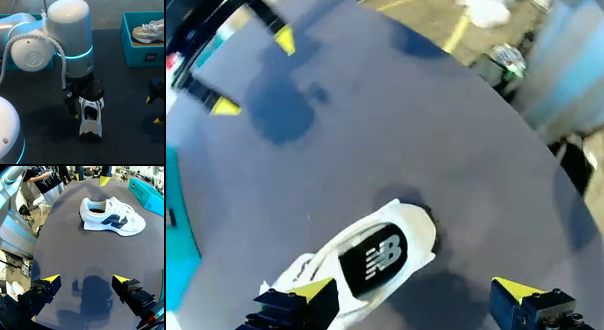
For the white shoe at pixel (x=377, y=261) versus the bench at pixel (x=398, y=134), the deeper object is the bench.
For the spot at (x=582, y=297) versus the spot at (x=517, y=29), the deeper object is the spot at (x=517, y=29).
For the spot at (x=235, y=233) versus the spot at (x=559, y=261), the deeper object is the spot at (x=235, y=233).
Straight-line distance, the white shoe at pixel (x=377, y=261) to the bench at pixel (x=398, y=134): 18.0 centimeters.
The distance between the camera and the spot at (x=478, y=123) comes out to 30.9 centimeters.
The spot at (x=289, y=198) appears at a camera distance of 30.6 centimeters.
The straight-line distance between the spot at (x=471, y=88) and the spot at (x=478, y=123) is 6.9 centimeters.
